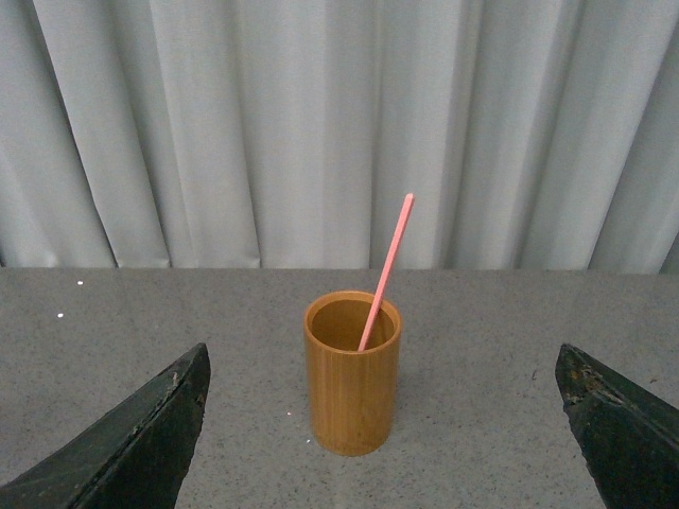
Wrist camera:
**Depth reading at the surface at x=17, y=208? Report lengths in centimetres.**
Approx. 62.6 cm

**How far apart, point to point, are the holder @ x=351, y=376 and the surface at x=270, y=213? Report lengths in centimetres.**
Approx. 36.5 cm

**Tell me the distance from the viewpoint to the surface at x=145, y=230. Report lengths in centimetres.**
Approx. 63.2 cm

